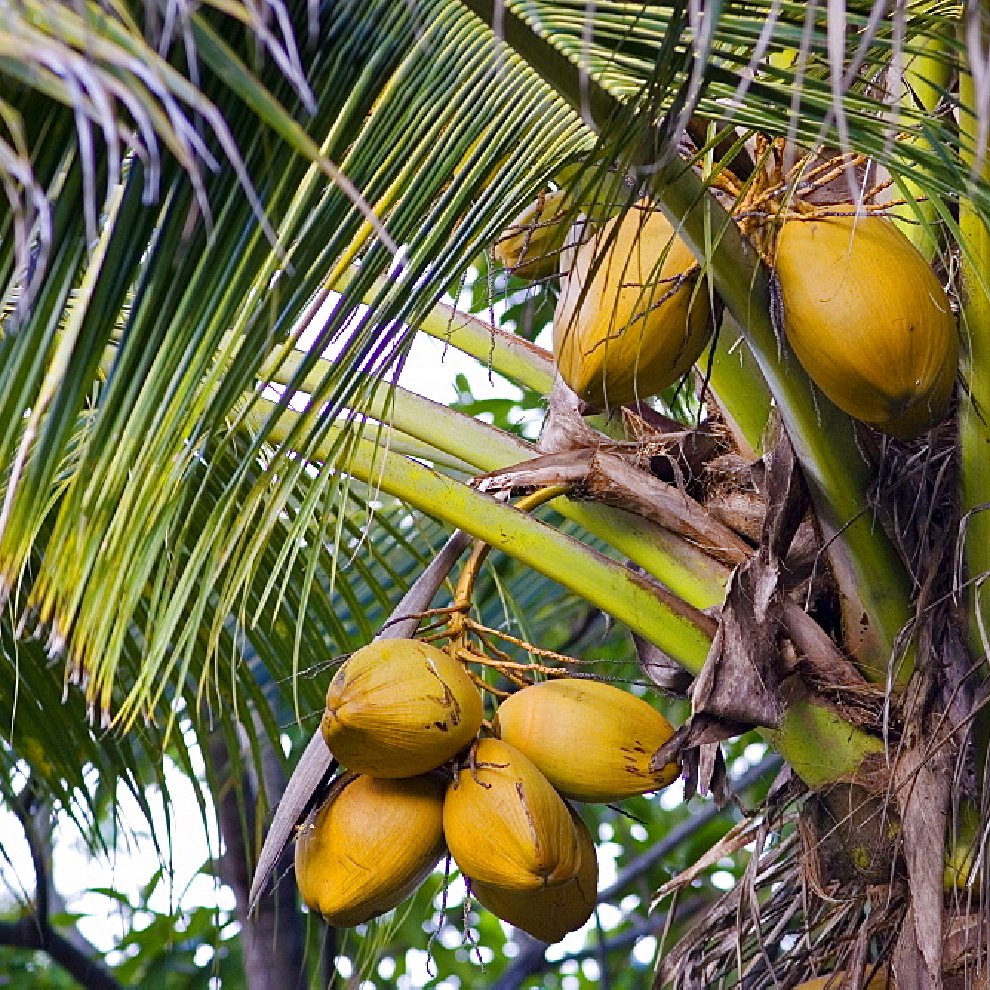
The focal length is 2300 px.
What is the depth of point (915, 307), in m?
2.226
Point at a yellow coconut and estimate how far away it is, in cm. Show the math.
Position in the image: (869, 320)
Edge pixels: (809, 220), (929, 429)
Size in pixels = sqrt((929 - 809)**2 + (429 - 220)**2) = 241 px
Real size ~ 23.3 cm
Depth = focal length * real size / size in pixels = 2300 * 23.3 / 241 = 222.4 cm
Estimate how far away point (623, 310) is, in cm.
227.4
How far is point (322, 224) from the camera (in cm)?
202.2
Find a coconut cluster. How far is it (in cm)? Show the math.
Position in the image: (818, 280)
Edge pixels: (494, 254), (956, 334)
Size in pixels = sqrt((956 - 494)**2 + (334 - 254)**2) = 469 px
Real size ~ 46.3 cm
Depth = focal length * real size / size in pixels = 2300 * 46.3 / 469 = 227.1 cm
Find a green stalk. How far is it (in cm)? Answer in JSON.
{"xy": [989, 396], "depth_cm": 248.1}
